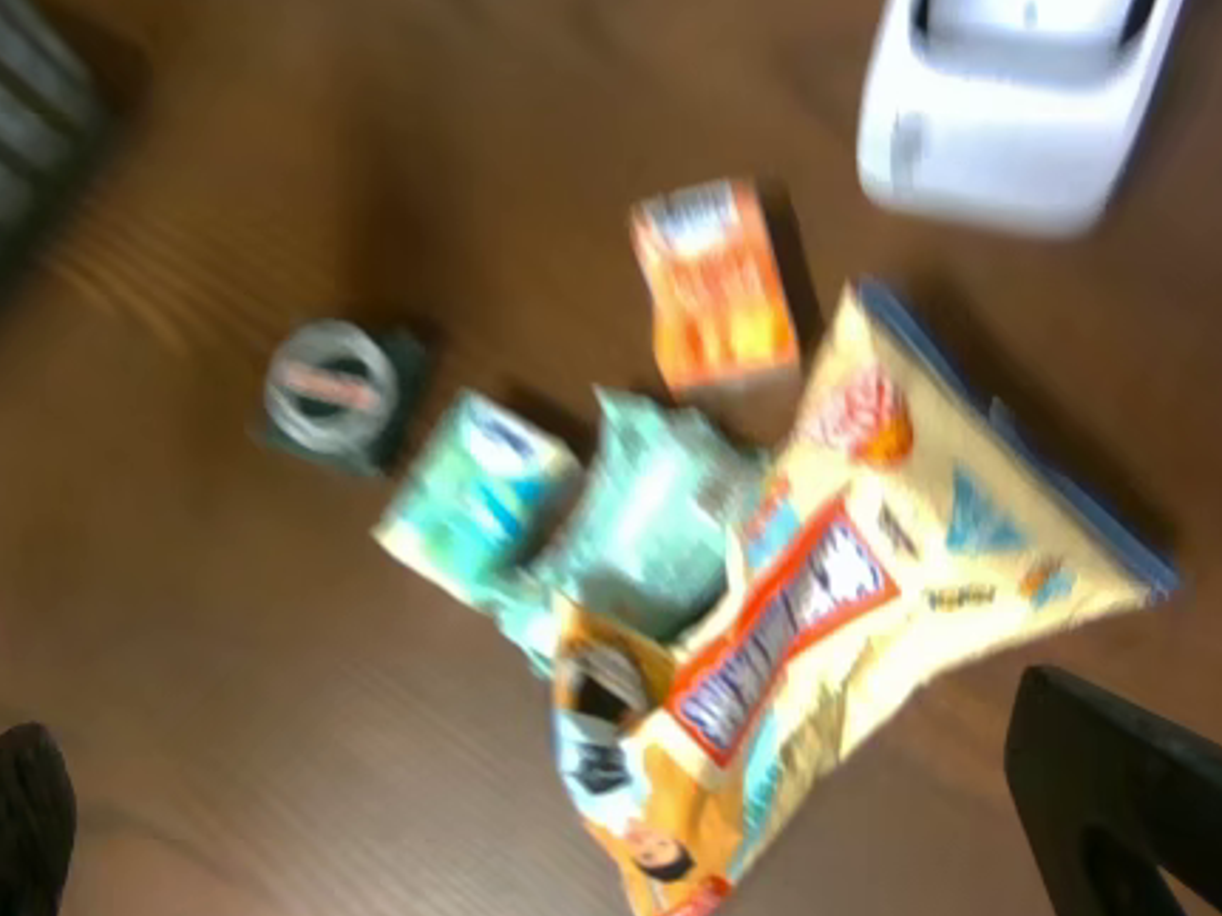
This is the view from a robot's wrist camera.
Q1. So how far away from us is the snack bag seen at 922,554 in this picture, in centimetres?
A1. Approximately 27.9 centimetres.

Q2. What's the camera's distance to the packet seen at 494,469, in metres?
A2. Approximately 0.364 metres.

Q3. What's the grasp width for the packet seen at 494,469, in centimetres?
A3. Approximately 5.7 centimetres.

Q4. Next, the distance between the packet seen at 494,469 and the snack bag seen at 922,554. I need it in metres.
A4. Approximately 0.158 metres.

